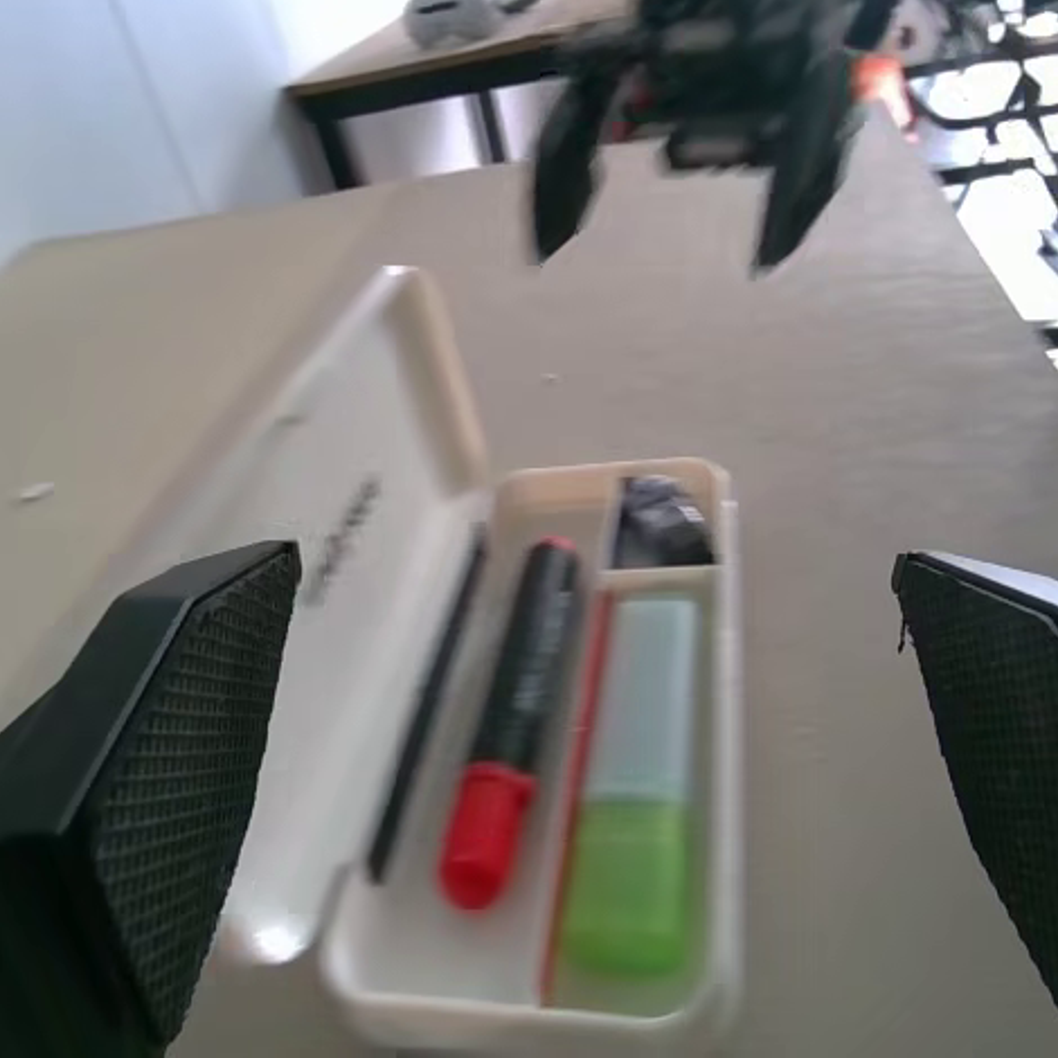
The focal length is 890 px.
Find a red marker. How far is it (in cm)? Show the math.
Position in the image: (498, 782)
Endpoints: (481, 714), (542, 731)
Apparent size = √((542 - 481)² + (731 - 714)²) = 63 px
Real size ≈ 1.7 cm
Depth = focal length × real size / apparent size = 890 × 1.7 / 63 = 24.0 cm
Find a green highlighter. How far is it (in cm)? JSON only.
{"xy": [626, 894], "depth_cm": 18.9}
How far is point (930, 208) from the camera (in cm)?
50.3
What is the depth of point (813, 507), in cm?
30.5
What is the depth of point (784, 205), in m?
0.262
